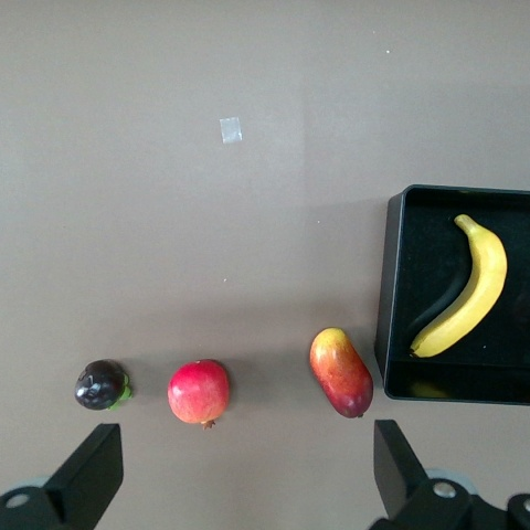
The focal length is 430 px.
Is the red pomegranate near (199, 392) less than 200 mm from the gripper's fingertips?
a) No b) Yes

a) No

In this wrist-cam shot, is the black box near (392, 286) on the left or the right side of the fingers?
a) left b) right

b) right

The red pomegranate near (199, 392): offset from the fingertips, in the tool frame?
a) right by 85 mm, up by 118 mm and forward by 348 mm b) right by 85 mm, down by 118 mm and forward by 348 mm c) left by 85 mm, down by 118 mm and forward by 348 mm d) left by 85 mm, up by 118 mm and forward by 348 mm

c) left by 85 mm, down by 118 mm and forward by 348 mm

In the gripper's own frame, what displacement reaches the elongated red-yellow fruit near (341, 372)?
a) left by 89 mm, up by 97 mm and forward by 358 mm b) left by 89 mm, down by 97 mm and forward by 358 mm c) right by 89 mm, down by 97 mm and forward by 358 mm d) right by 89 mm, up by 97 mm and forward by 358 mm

c) right by 89 mm, down by 97 mm and forward by 358 mm

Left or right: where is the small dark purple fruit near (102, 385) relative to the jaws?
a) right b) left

b) left

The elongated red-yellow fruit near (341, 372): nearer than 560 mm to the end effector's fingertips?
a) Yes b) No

a) Yes

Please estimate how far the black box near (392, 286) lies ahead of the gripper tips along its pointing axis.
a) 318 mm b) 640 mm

a) 318 mm

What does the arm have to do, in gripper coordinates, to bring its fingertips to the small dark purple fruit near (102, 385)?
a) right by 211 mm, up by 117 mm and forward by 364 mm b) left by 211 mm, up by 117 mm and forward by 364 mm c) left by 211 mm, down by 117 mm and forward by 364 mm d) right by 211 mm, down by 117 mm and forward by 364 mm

c) left by 211 mm, down by 117 mm and forward by 364 mm

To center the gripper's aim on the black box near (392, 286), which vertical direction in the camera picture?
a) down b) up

b) up

